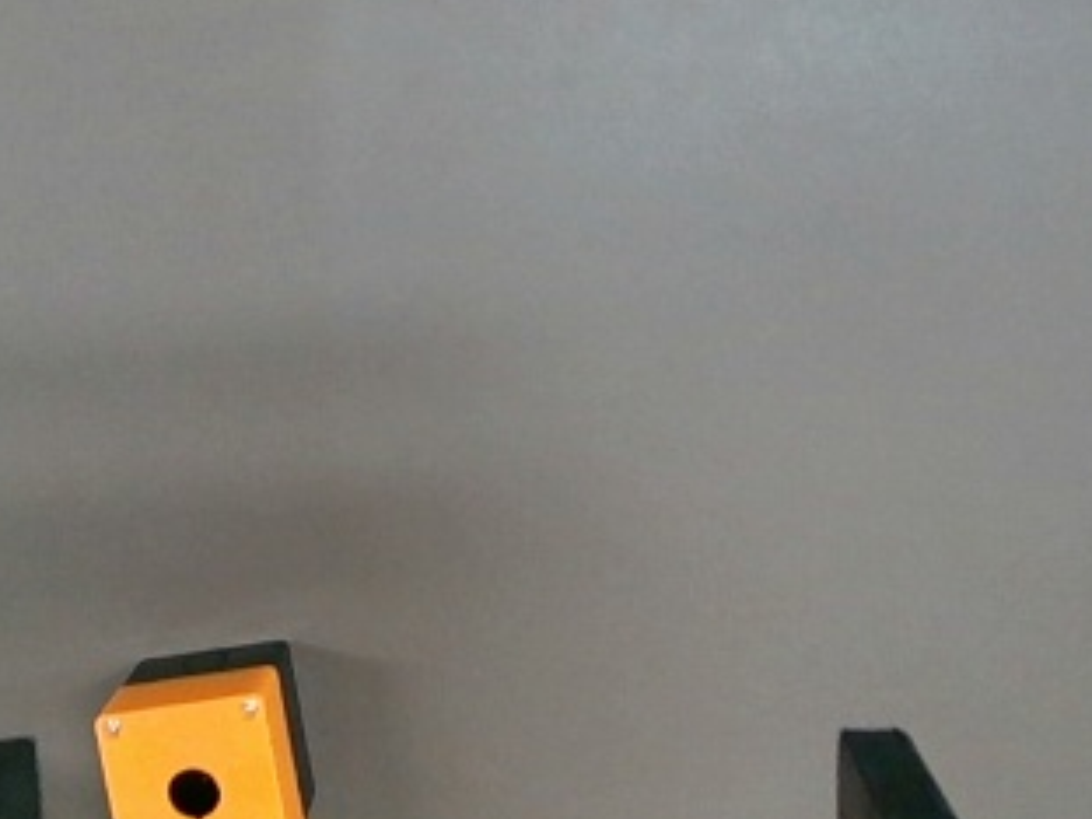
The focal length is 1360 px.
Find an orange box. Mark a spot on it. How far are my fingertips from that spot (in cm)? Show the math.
Where the fingertips would meet: pixel (441, 754), depth ~ 16.4 cm
Orange box: pixel (208, 764), depth ~ 56.6 cm
Forward = object depth - fingertip depth = 56.6 - 16.4 = 40.2 cm
Right of the fingertips ~ -12.4 cm
Down from the fingertips ~ 15.2 cm
Straight-line distance = sqrt(forward**2 + right**2 + down**2) = sqrt(40.2**2 + (-12.4)**2 + 15.2**2) = 44.7 cm
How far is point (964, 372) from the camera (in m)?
0.611
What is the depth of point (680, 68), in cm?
59.8
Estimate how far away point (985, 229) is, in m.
0.604
